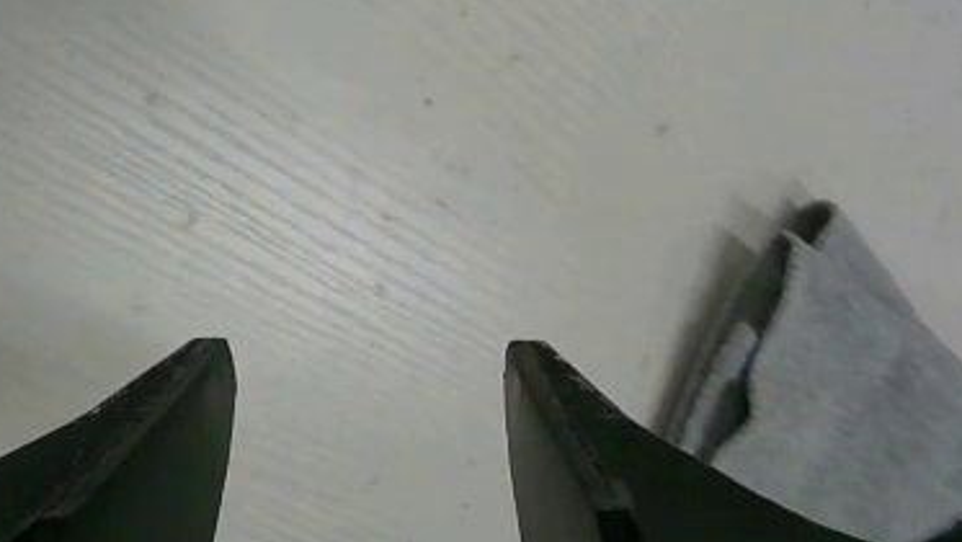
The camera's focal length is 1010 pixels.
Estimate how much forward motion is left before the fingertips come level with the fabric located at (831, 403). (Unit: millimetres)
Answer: About 85 millimetres.
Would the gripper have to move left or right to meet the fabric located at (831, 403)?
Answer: Right.
